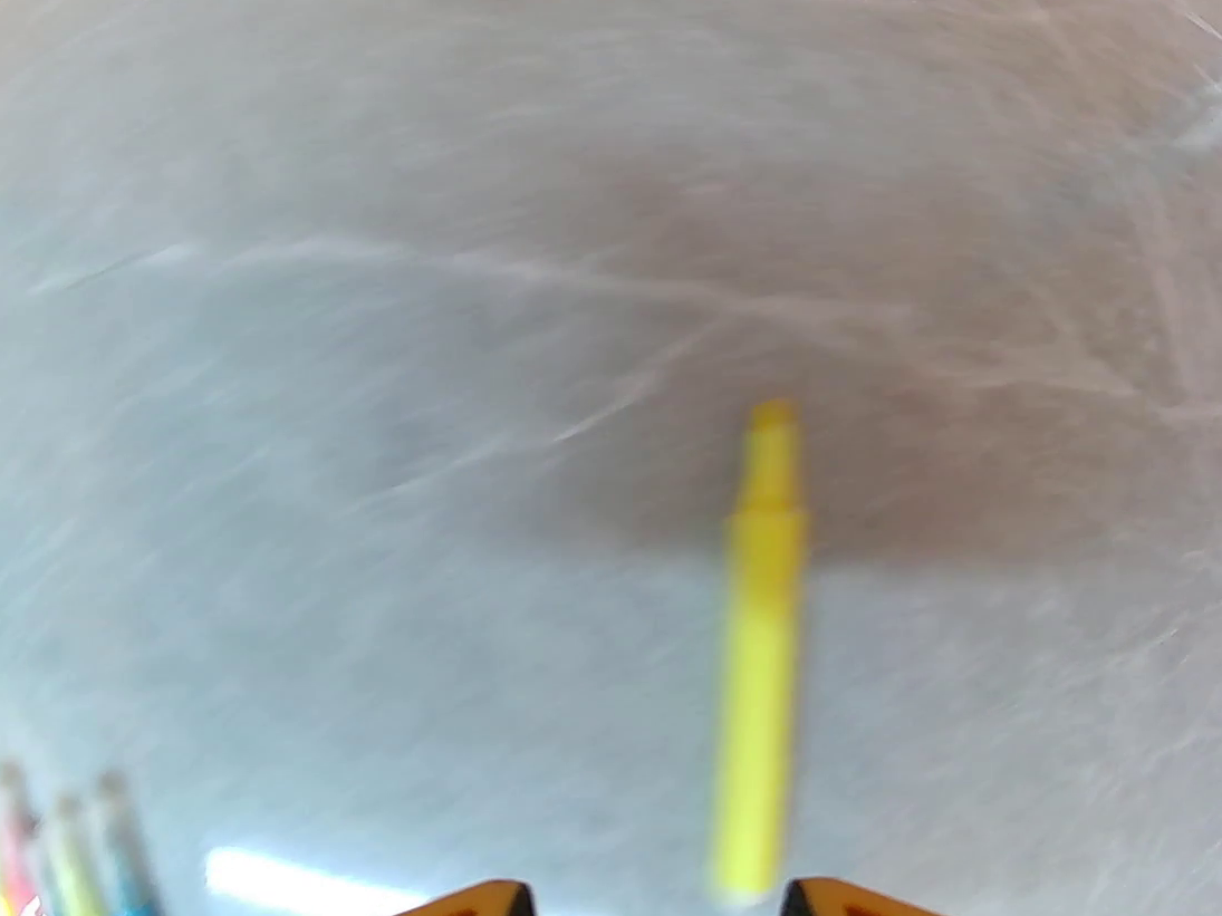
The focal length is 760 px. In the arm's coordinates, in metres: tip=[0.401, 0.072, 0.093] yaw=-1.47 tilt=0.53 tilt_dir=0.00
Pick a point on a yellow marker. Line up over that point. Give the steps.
Yellow marker: at (769, 526)
Going straight down, the gripper lands at: (627, 740)
Error right in the image: about 0.034 m
Error up in the image: about 0.052 m
Image right, in the arm's axes = (cos(yaw), sin(yaw)) = (cos(-1.47), sin(-1.47)) = (0.101, -0.995)
Image up, in the arm's axes = (-sin(yaw), cos(yaw)) = (0.995, 0.101)
Move = error right * image right + error up * image up = 0.034 * (0.101, -0.995) + 0.052 * (0.995, 0.101) = (0.055, -0.029) m
New position = tip + move = (0.401, 0.072) + (0.055, -0.029) = (0.456, 0.043) m
Length of the move = sqrt(0.055^2 + (-0.029)^2) = 0.062 m
Lined up before moving (within 0.02 m)? 0.062 >= 0.02, so no
